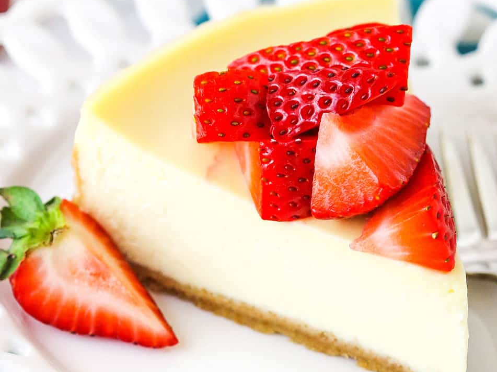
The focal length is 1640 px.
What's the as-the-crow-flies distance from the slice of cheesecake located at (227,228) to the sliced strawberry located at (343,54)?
The distance is about 53mm.
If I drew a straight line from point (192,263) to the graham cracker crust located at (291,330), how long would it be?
Estimated: 30mm.
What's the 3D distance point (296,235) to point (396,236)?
roughly 28mm
